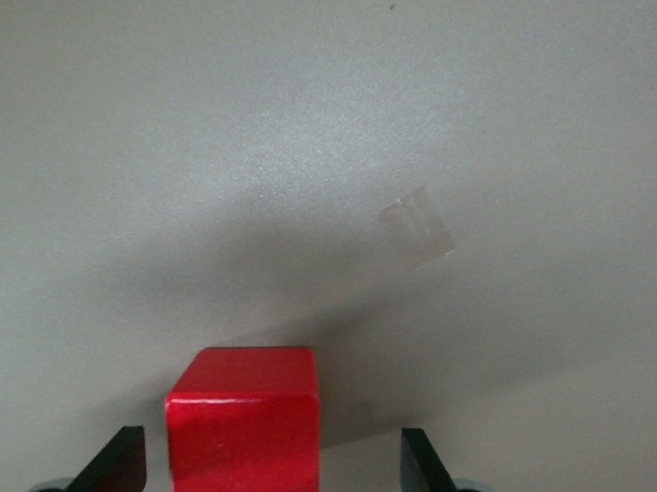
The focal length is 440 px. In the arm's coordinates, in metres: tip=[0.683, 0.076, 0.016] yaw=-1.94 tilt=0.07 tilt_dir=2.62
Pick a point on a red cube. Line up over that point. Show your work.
Red cube: pixel (242, 439)
Spot straight below the gripper: (274, 438)
Gap right in the image ≈ -0.009 m
Gap up in the image ≈ 0.012 m
Image right, in the arm's axes = (cos(yaw), sin(yaw)) = (cos(-1.94), sin(-1.94)) = (-0.361, -0.933)
Image up, in the arm's axes = (-sin(yaw), cos(yaw)) = (0.933, -0.361)
Move = gap right × image right + gap up × image up = -0.009 × (-0.361, -0.933) + 0.012 × (0.933, -0.361) = (0.014, 0.004) m
Goal = tip + move = (0.683, 0.076) + (0.014, 0.004) = (0.697, 0.080) m
Distance to move = √(0.014² + 0.004²) = 0.015 m
Already lined up (within 0.02 m)? 0.015 < 0.02, so yes
